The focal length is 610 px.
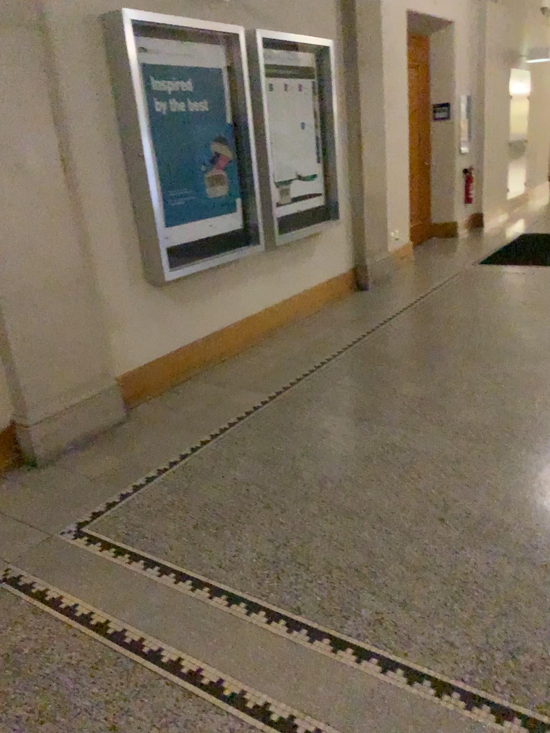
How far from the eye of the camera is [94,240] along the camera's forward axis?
3406 mm

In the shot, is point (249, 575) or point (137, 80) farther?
point (137, 80)

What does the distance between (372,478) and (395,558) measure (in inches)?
22.1

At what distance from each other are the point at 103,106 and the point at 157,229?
736mm

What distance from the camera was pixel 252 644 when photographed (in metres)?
1.88

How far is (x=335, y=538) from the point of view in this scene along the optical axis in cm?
235

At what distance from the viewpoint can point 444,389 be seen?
3566mm

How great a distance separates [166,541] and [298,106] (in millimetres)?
3830

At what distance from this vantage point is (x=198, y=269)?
4.09m

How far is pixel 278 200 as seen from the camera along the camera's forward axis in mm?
4797

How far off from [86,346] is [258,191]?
1.88 metres

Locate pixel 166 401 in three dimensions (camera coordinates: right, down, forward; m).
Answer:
(-0.67, 0.27, 3.80)

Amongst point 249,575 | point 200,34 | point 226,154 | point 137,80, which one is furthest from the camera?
point 226,154

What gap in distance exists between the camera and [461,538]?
227 centimetres

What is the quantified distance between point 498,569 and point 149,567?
1.25 m

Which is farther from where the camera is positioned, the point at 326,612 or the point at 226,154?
the point at 226,154

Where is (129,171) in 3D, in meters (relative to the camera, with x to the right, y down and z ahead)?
(-0.85, -1.09, 3.55)

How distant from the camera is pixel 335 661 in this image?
1.78 metres

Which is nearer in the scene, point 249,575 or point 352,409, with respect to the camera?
point 249,575

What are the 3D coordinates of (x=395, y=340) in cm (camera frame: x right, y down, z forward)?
(90, -13, 448)

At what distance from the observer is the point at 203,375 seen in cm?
417

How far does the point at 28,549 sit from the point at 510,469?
2065 millimetres

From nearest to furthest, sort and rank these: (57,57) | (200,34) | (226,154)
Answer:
1. (57,57)
2. (200,34)
3. (226,154)
